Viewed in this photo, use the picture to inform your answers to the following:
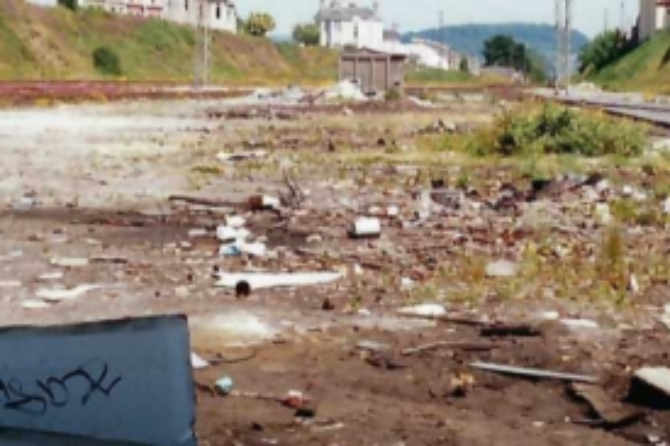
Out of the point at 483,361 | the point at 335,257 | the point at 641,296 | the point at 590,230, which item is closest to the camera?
the point at 483,361

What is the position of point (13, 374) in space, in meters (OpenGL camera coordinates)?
(-0.88, -0.41, -3.46)

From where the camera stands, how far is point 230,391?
582 centimetres

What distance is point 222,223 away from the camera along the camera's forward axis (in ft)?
39.2

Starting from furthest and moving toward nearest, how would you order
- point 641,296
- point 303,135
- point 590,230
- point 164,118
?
point 164,118 → point 303,135 → point 590,230 → point 641,296

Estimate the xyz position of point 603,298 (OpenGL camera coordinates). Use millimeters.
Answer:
(1787, -500, -8230)

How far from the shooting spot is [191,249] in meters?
10.3

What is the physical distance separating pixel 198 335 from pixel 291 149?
1554 cm

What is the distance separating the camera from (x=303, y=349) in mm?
6733

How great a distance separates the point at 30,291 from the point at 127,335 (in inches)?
199

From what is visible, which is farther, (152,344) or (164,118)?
(164,118)

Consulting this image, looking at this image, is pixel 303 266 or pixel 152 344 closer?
pixel 152 344

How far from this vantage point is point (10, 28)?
77.4 metres

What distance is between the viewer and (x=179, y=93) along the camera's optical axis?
177 feet

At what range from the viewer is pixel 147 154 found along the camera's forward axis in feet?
68.2

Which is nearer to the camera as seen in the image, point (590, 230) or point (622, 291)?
point (622, 291)

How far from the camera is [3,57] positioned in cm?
7381

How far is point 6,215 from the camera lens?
1236 centimetres

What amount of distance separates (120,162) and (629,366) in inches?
541

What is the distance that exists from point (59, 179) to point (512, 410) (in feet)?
38.1

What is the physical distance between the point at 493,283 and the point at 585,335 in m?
1.60

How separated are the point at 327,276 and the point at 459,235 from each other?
104 inches

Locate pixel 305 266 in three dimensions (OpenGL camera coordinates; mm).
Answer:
(-221, -330, -9481)
